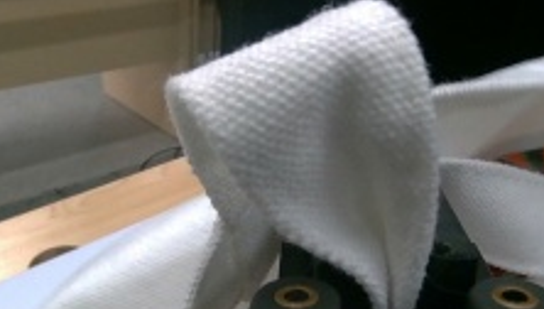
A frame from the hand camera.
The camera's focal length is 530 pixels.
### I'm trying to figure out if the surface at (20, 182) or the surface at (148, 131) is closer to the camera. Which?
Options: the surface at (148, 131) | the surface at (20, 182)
the surface at (20, 182)

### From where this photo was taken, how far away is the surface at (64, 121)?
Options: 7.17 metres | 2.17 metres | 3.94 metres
2.17 metres

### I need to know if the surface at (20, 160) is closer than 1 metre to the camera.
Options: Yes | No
No

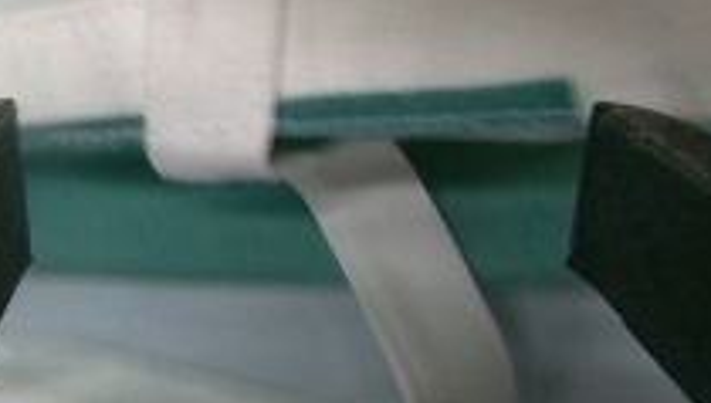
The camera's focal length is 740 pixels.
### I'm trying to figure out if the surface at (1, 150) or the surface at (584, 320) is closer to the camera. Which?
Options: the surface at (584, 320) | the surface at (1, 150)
the surface at (1, 150)

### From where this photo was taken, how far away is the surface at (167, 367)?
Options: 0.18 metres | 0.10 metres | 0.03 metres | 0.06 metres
0.18 metres

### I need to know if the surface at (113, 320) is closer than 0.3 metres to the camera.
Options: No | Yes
Yes

